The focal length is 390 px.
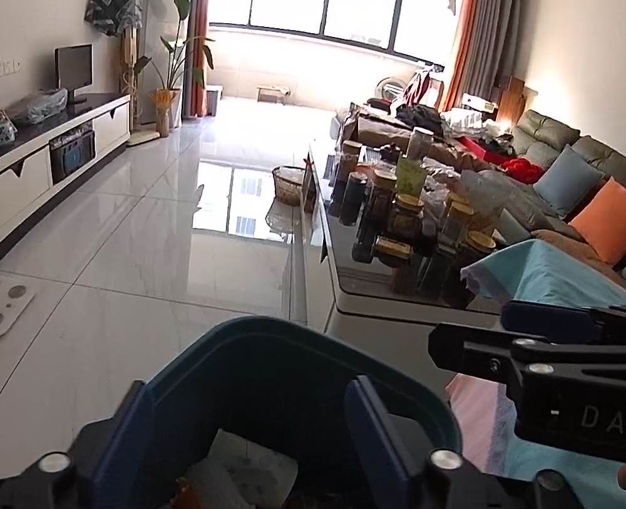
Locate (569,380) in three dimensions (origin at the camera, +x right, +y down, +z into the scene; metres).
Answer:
(0.071, 0.031, 0.083)

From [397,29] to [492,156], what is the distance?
296.9 cm

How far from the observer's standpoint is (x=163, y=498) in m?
0.217

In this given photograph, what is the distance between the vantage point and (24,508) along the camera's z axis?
0.043 meters

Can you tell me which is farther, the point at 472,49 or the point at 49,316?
the point at 472,49

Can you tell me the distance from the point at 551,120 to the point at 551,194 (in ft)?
2.953

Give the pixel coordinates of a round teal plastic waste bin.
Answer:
(184, 375)

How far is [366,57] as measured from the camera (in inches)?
179.38

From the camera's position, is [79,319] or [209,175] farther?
[209,175]

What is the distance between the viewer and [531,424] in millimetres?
79

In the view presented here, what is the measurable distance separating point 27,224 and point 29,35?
1162mm

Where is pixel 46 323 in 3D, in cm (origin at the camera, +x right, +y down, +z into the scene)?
(-84.2, 21.0, 99.6)

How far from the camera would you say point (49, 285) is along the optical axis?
115.1cm

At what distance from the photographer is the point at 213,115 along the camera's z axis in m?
3.692

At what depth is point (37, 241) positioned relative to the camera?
1.358m

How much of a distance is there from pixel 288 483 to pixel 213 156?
2619mm

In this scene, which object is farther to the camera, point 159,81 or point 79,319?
point 159,81

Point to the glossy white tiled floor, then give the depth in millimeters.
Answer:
(121, 269), 1336 millimeters

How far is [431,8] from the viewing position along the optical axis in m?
4.173
